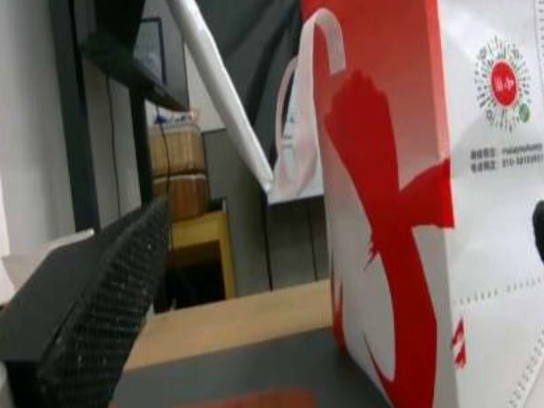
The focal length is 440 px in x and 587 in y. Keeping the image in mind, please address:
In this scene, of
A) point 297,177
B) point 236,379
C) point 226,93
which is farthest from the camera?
point 226,93

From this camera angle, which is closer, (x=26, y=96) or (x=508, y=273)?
(x=508, y=273)

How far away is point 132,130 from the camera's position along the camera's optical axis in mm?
1370

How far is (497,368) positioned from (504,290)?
0.116ft

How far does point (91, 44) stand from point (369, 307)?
722 millimetres

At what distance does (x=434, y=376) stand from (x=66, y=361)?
0.24 m

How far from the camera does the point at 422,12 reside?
24.9 cm

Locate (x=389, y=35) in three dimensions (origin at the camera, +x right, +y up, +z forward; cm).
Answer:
(7.8, 8.4, 28.0)

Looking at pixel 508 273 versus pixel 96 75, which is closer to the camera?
pixel 508 273

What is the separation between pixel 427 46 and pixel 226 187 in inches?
104.46

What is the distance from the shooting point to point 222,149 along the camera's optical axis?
284.3 centimetres

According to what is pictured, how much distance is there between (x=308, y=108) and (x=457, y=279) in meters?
0.14

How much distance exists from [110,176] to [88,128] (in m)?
0.14

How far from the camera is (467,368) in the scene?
25.0 centimetres

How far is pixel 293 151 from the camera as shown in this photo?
1.082 ft

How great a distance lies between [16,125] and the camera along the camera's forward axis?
3.043 ft

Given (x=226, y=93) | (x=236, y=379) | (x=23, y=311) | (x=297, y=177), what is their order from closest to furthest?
(x=23, y=311), (x=297, y=177), (x=236, y=379), (x=226, y=93)

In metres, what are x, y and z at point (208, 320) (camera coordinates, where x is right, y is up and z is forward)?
(-0.108, -0.152, 0.779)

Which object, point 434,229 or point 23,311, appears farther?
point 434,229

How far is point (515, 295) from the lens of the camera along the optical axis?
25.3cm

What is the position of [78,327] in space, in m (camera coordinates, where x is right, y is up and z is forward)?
(-0.034, -0.016, 0.081)

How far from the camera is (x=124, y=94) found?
1353 millimetres

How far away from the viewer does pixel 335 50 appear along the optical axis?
340mm
